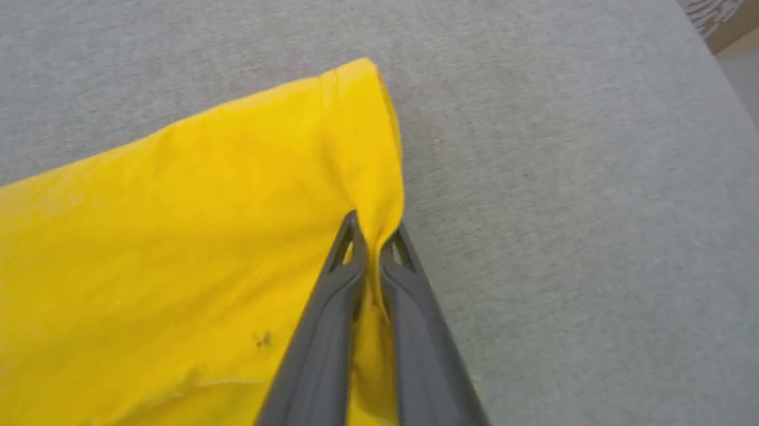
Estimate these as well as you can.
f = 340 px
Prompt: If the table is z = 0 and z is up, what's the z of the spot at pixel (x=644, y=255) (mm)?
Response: 0

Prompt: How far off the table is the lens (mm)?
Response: 142

